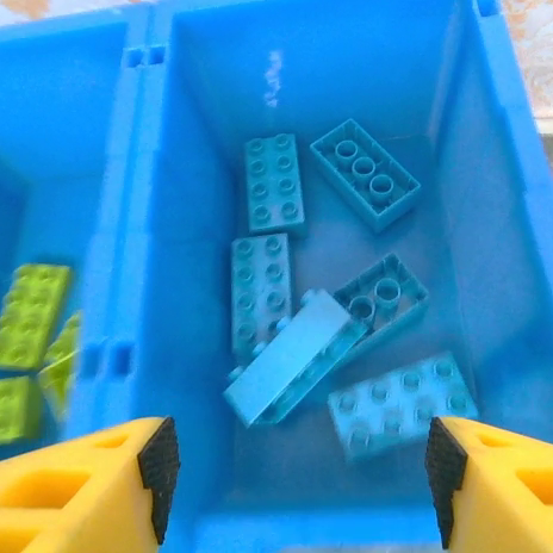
Question: From the gripper's perspective, how far above or below its aim is the tray located at <130, 219>?
Answer: 1.1 cm up

Question: In which direction and by how much should the end effector translate sideways to align with the tray located at <130, 219>?
[A] 6.3 cm right
[B] 6.3 cm left
Answer: B

